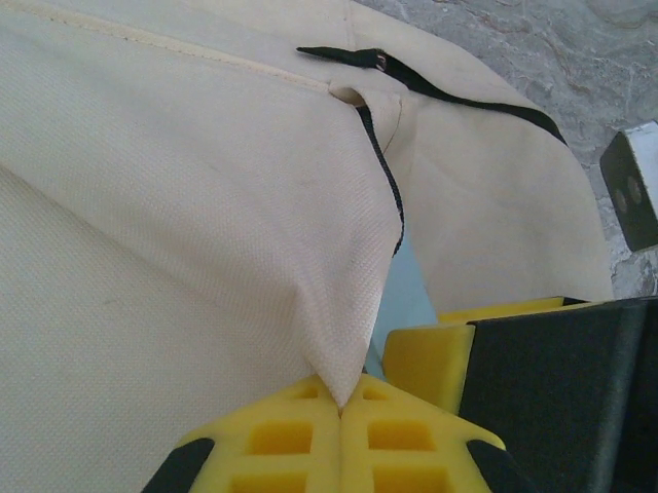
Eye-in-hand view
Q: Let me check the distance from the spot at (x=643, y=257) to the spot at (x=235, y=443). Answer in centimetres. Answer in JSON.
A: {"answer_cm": 42.1}
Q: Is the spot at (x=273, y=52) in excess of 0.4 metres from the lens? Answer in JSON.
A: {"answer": false}
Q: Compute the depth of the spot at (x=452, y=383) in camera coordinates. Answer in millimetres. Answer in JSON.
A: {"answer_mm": 98}
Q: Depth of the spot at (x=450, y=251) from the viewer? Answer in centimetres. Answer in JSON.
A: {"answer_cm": 22.3}
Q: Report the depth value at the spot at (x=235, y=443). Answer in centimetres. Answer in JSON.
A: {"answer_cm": 6.3}
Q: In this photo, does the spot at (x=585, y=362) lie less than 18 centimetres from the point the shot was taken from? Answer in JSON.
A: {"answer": true}
